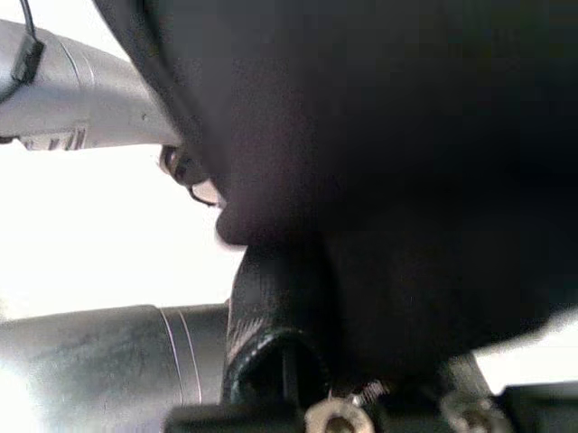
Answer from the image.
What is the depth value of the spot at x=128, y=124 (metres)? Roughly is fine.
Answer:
approx. 0.31 metres
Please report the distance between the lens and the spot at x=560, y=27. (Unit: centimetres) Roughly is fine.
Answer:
approx. 8 centimetres
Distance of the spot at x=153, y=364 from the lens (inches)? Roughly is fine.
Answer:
approx. 7 inches
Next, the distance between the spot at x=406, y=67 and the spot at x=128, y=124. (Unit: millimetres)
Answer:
approx. 274 millimetres
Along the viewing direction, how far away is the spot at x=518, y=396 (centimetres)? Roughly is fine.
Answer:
approx. 6 centimetres
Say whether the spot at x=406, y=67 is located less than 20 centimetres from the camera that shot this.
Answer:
yes
